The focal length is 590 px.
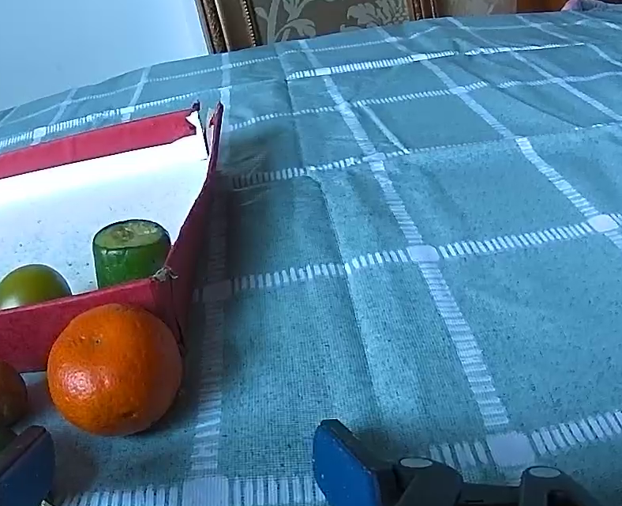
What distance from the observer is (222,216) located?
0.308 metres

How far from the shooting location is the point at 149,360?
0.570 feet

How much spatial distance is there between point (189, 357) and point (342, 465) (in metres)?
0.114

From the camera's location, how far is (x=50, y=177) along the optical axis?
36.6cm

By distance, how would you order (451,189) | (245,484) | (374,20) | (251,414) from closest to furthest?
(245,484) < (251,414) < (451,189) < (374,20)

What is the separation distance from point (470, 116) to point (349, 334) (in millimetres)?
232

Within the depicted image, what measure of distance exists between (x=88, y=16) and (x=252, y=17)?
0.262 meters

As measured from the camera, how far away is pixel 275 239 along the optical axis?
0.918ft

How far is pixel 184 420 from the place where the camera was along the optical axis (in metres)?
0.185

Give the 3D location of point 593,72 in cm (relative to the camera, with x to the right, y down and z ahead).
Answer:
(25.0, -15.5, 45.2)

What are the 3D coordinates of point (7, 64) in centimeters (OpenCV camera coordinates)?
(-47.3, -31.6, 82.8)

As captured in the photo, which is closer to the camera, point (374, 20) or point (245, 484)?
point (245, 484)

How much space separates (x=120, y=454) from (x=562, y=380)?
14.7cm

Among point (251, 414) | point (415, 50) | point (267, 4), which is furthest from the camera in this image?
point (267, 4)

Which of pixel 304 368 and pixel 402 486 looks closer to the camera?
pixel 402 486

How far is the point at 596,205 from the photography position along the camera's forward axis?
27.2 centimetres

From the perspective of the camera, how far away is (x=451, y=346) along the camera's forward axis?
7.95 inches

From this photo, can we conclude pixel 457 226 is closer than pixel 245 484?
No

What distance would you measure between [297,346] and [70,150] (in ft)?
0.779

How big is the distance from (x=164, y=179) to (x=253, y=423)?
0.694 feet

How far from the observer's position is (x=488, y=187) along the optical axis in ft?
0.982

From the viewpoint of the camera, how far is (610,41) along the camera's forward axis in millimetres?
541

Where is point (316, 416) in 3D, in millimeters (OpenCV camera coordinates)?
(3, 51, 182)
